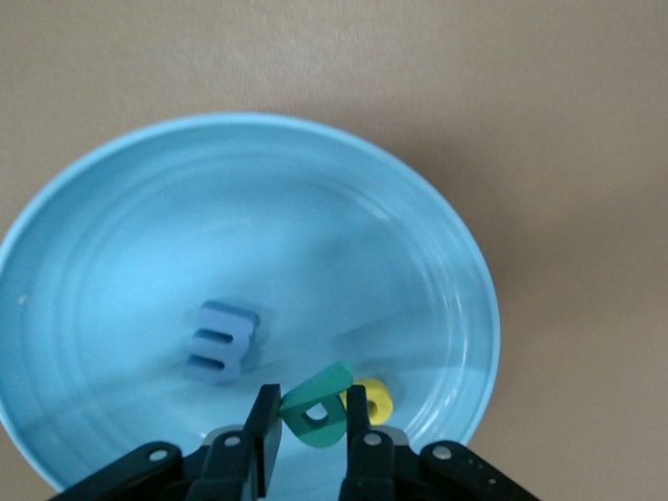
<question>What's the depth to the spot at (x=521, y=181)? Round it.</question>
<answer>roughly 7 in</answer>
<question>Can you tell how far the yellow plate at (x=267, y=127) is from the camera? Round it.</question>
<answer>This image doesn't seem to have a yellow plate in it.</answer>
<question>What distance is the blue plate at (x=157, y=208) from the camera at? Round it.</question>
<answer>roughly 6 in</answer>
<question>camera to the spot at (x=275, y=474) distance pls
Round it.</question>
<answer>roughly 8 in</answer>
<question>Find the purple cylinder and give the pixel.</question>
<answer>There isn't a purple cylinder in this view.</answer>
